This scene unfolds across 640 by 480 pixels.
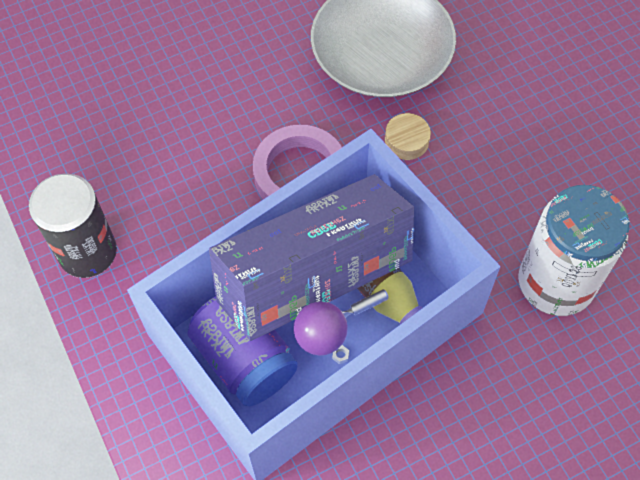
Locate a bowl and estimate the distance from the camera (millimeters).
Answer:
(383,44), 1203 millimeters

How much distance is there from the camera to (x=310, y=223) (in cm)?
94.4

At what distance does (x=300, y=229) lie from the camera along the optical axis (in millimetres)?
937

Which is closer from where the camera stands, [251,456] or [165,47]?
[251,456]

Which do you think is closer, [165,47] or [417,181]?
[417,181]

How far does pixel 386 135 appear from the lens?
3.692 ft

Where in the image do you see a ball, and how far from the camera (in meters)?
[320, 328], 0.911 meters

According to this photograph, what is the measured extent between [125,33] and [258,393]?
51.8cm

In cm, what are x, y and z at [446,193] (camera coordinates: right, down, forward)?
(14.5, -5.3, 111.3)

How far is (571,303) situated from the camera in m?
1.009

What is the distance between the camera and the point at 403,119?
113.4 cm

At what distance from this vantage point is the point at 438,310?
91.9 centimetres

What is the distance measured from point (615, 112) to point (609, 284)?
0.228 m

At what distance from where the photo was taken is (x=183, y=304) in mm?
1008

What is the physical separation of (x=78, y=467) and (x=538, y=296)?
1121 millimetres

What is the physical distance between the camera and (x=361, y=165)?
3.392ft

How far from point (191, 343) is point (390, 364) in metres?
0.221

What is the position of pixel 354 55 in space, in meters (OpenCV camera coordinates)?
(0.043, -0.228, 1.196)

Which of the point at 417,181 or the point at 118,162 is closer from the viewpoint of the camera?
the point at 417,181
